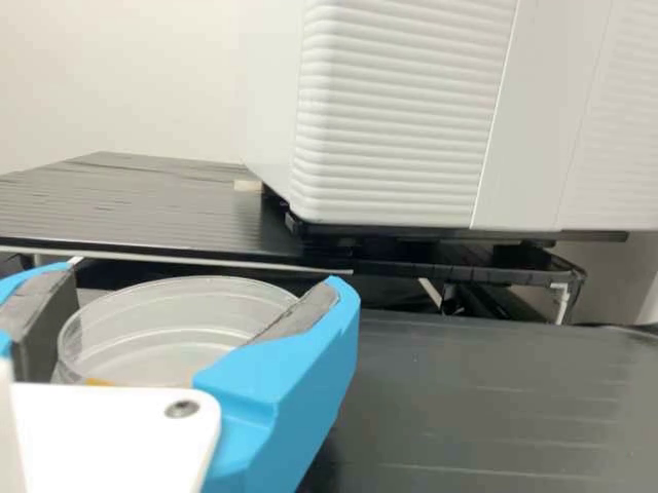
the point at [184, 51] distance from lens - 86.9 centimeters
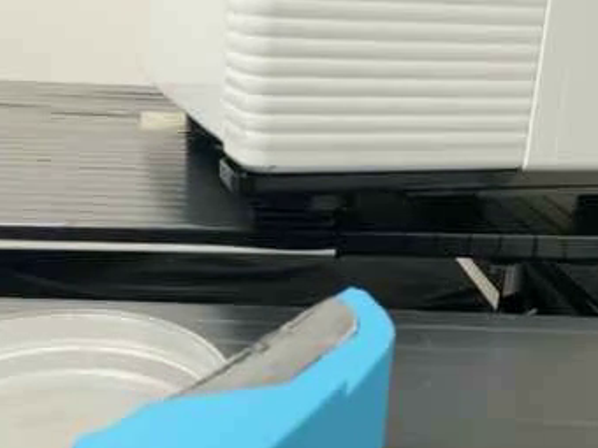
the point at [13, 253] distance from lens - 40.8 centimeters
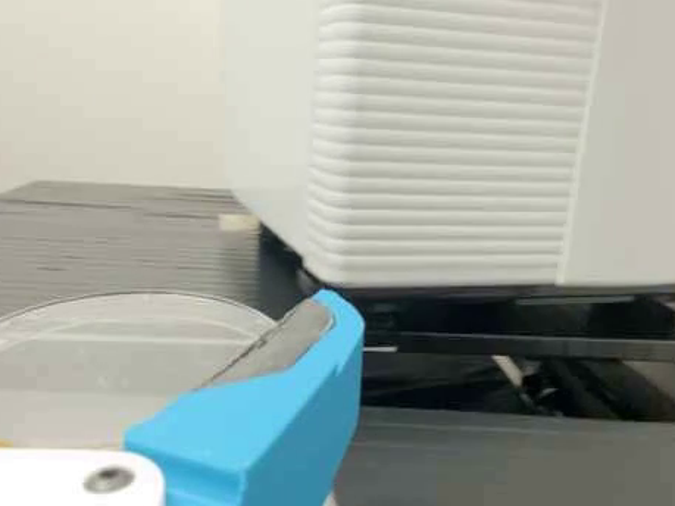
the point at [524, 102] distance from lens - 29.3 centimeters
